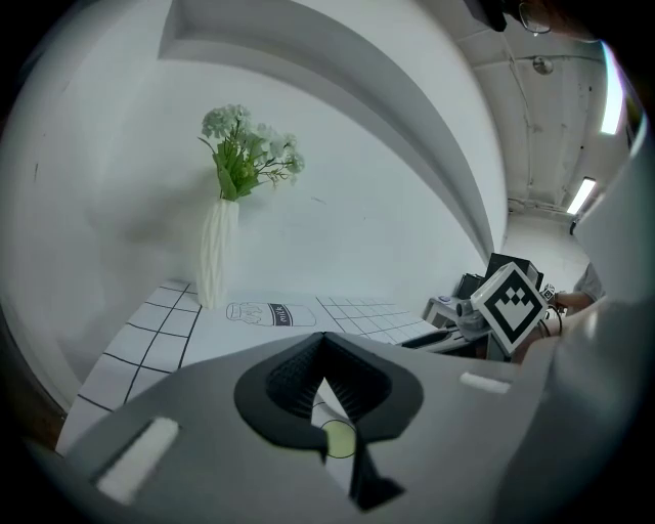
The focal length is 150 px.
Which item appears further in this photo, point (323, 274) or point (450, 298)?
point (450, 298)

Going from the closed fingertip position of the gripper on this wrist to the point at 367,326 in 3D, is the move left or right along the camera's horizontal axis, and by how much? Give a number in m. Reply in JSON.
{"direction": "right", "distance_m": 0.102}

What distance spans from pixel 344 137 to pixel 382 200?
0.786 feet

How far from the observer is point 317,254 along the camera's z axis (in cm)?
44.9

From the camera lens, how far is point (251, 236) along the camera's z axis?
13.88 inches

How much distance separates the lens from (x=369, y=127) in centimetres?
40.4

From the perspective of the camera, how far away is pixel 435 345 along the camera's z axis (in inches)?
5.84

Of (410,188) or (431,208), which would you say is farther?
(431,208)

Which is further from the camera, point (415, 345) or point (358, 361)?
point (415, 345)

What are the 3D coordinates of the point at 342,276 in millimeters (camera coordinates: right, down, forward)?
(56, 59, 512)

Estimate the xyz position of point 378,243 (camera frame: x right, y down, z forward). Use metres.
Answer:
(0.193, -0.060, 0.546)

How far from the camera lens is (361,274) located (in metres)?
0.552

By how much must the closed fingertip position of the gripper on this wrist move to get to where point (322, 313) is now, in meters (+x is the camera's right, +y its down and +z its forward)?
(-0.015, 0.088, 0.276)

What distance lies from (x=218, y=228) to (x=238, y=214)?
11.5 centimetres

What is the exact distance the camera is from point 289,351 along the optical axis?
0.073 meters

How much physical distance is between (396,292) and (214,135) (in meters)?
0.796

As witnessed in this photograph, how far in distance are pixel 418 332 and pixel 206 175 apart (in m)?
0.693

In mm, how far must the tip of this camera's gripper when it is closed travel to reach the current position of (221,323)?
235

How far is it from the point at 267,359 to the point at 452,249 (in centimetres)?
125.5

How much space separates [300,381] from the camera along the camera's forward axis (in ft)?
0.229

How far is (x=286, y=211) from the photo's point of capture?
37.5 centimetres

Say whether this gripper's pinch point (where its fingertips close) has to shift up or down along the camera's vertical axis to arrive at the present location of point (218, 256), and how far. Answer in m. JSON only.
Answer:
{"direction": "up", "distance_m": 0.059}

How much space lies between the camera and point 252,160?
0.667 ft

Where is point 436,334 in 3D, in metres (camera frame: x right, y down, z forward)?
(0.166, 0.112, 0.189)

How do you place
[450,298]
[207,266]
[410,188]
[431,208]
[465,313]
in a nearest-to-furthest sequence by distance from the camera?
1. [465,313]
2. [207,266]
3. [410,188]
4. [431,208]
5. [450,298]

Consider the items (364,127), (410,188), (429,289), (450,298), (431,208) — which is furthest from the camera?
(450,298)

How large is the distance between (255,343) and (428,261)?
880 mm
